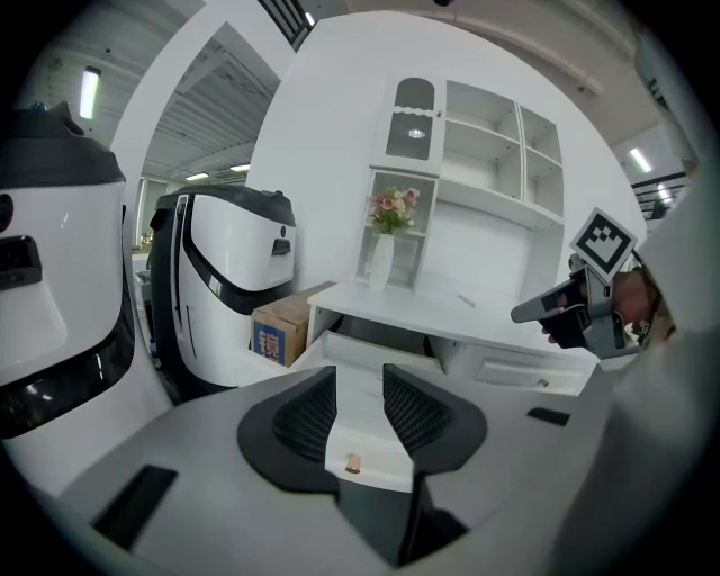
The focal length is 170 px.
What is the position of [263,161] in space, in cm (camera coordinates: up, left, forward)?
(94.2, 71.4, 100.3)

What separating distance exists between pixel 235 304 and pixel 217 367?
0.29 metres

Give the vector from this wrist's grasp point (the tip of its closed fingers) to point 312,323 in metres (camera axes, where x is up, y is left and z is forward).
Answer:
(-0.042, 0.130, 0.318)

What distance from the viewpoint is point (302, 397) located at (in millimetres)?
73

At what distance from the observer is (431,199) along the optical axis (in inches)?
24.71

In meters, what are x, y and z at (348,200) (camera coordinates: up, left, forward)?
(0.500, 0.064, 0.922)

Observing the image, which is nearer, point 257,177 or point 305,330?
point 305,330

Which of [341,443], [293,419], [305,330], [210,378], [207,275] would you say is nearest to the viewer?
[293,419]

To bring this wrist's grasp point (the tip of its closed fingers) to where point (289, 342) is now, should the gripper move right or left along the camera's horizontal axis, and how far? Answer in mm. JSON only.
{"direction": "left", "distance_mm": 187}

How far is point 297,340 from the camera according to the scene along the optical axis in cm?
41.3

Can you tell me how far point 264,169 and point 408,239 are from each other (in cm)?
114.7

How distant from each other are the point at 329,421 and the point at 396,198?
0.55 m

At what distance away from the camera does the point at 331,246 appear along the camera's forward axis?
0.99 metres

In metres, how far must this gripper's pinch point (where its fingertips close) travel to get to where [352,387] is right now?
0.35

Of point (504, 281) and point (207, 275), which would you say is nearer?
point (207, 275)

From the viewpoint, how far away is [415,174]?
1.991ft

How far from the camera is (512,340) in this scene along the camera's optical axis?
1.111ft

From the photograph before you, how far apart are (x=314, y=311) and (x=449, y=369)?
0.38 meters

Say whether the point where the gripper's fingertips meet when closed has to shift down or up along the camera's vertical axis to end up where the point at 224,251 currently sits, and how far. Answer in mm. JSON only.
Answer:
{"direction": "up", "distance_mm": 175}

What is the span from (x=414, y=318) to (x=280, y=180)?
1214 millimetres

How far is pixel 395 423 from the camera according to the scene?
93 mm

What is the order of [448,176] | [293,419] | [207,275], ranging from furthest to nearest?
[448,176] > [207,275] > [293,419]

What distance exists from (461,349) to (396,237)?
0.68 m

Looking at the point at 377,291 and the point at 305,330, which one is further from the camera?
the point at 377,291

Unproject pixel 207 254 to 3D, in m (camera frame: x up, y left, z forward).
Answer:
(0.111, 0.526, 0.470)

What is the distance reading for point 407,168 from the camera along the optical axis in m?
0.60

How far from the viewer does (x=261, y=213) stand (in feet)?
1.80
